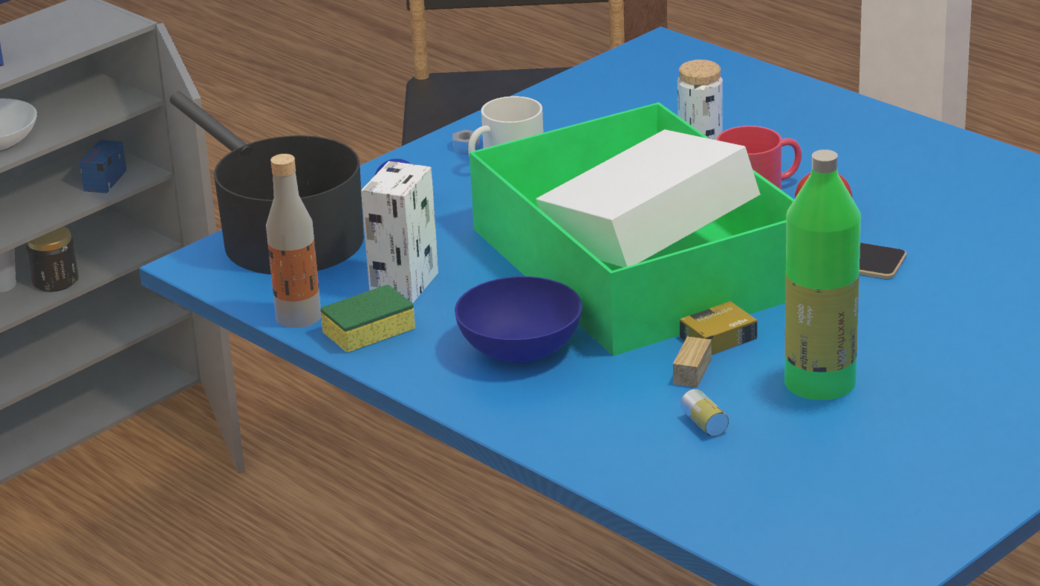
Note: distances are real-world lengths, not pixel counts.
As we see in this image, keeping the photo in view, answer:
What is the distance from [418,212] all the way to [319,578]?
3.531 feet

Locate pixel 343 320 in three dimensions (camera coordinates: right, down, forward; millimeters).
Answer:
(-226, 35, 3112)

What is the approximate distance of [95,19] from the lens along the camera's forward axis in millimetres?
4304

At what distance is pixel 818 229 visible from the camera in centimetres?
285.4

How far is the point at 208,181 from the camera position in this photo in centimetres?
407.2

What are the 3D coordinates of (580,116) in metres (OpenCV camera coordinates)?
(0.092, -0.269, 3.698)

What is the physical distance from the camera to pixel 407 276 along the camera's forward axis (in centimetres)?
319.8

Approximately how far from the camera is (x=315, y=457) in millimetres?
4395

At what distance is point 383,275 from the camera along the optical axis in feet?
10.54

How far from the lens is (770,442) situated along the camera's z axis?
9.486 feet

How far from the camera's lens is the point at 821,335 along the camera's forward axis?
292.2 cm

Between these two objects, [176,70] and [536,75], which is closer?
[176,70]

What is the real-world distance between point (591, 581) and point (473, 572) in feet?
0.66

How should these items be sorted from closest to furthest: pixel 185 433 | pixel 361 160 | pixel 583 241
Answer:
pixel 583 241, pixel 185 433, pixel 361 160

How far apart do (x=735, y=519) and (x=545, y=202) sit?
0.63 metres

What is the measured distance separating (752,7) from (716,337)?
315.6 centimetres

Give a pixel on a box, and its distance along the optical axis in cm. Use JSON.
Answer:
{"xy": [651, 195], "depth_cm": 310.9}

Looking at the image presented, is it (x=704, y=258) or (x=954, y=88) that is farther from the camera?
(x=954, y=88)
